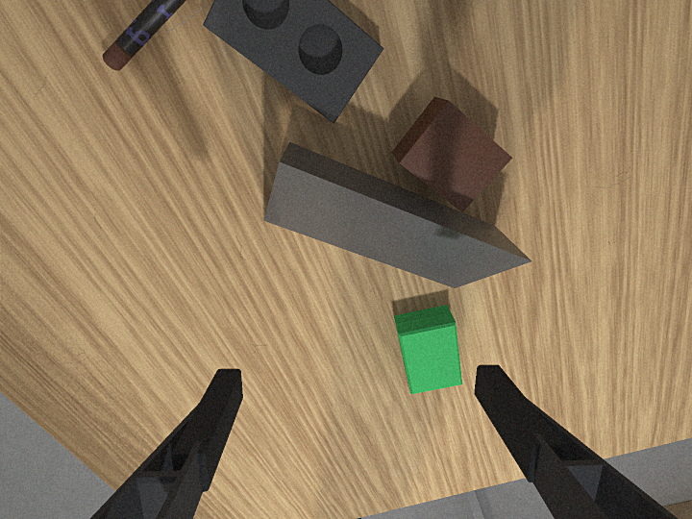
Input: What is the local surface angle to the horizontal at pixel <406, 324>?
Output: Roughly 90 deg.
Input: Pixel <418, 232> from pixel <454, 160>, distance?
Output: Roughly 3 centimeters.
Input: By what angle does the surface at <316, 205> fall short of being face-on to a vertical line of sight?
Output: Roughly 44 deg.
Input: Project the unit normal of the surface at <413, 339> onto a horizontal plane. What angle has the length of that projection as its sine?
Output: Roughly 0 deg.
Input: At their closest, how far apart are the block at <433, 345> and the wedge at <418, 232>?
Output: Roughly 1 centimeter.
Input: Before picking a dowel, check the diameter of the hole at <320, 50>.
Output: Roughly 2 centimeters.
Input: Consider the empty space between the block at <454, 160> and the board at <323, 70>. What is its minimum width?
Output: Roughly 3 centimeters.
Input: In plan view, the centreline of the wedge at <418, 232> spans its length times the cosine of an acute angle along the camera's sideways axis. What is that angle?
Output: Roughly 23 deg.
